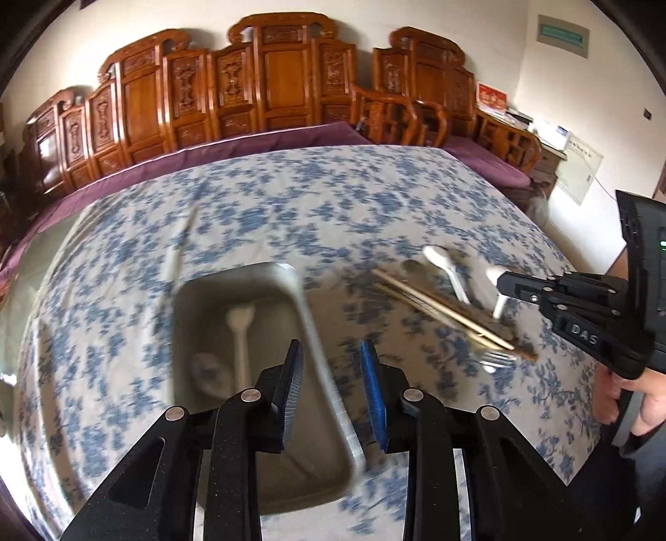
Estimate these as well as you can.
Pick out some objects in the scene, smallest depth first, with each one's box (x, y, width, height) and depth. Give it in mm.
1. gray metal tray: [172, 263, 193, 251], 176 mm
2. white plastic spoon: [226, 305, 29, 87], 242 mm
3. wooden chopstick: [372, 269, 143, 82], 275 mm
4. white plastic spoon: [423, 245, 47, 60], 318 mm
5. purple seat cushion: [443, 136, 88, 52], 865 mm
6. purple seat cushion: [0, 122, 371, 163], 974 mm

